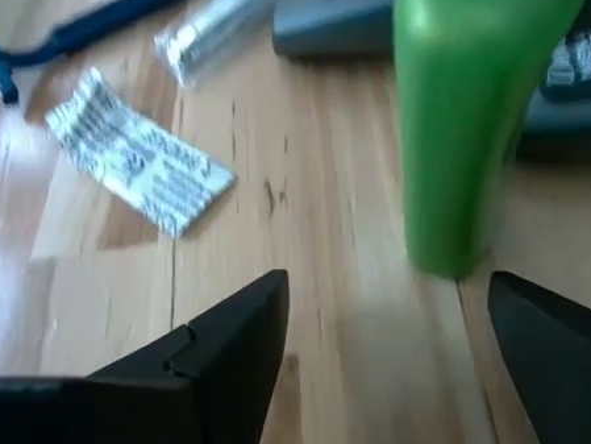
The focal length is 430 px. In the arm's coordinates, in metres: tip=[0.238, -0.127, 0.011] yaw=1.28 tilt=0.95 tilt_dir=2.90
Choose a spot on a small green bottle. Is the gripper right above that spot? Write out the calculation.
Small green bottle: pixel (460, 113)
Spot straight below the gripper: (389, 313)
Error right in the picture ≈ 0.011 m
Error up in the picture ≈ 0.005 m
Picture right, in the arm's axes = (cos(yaw), sin(yaw)) = (cos(1.28), sin(1.28)) = (0.287, 0.958)
Picture up, in the arm's axes = (-sin(yaw), cos(yaw)) = (-0.958, 0.287)
Move = error right * picture right + error up * picture up = 0.011 * (0.287, 0.958) + 0.005 * (-0.958, 0.287) = (-0.002, 0.012) m
Goal = tip + move = (0.238, -0.127) + (-0.002, 0.012) = (0.236, -0.115) m
Distance to move = sqrt((-0.002)^2 + 0.012^2) = 0.012 m
Lined up (within 0.02 m)? 0.012 < 0.02, so yes
